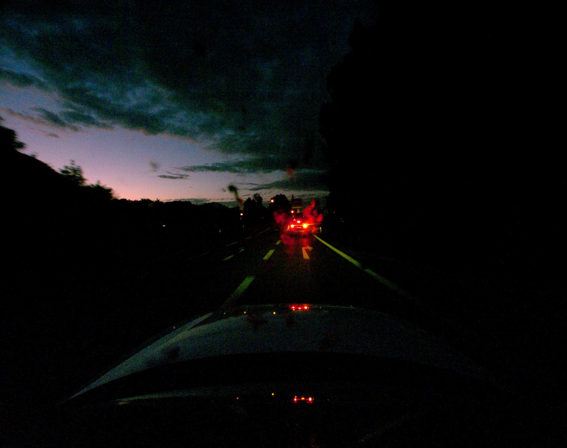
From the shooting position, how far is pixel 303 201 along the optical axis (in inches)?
1959

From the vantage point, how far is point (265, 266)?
7.48 meters

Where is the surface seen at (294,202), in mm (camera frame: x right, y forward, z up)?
(1775, 49876, 4634)

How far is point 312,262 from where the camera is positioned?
822 cm

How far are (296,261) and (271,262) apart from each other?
3.30 feet

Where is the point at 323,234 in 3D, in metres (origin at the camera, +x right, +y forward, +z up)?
(4.26, 25.11, -1.37)

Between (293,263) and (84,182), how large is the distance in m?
37.0

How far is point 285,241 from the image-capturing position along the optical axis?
16539mm

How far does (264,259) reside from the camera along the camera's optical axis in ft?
29.5

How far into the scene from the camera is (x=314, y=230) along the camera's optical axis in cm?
3325

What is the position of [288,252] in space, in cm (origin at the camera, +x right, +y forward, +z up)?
(5, 1094, -152)

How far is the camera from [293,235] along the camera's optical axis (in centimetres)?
2364

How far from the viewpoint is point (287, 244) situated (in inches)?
593

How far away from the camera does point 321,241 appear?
16945mm

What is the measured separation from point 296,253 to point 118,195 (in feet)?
125
